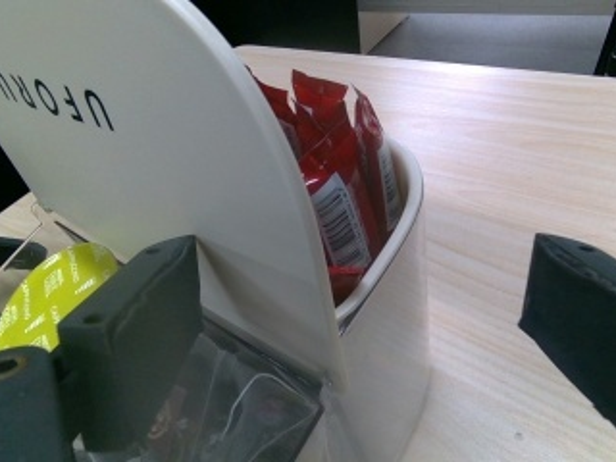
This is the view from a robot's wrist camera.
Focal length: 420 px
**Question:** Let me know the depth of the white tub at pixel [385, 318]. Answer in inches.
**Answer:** 4.6 in

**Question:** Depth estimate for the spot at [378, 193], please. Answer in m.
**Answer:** 0.125 m

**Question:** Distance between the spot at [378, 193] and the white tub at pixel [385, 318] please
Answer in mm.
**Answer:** 37 mm

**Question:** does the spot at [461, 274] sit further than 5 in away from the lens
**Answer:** yes

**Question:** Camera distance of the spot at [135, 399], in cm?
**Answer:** 6.9 cm

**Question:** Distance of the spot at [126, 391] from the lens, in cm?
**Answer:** 6.7 cm

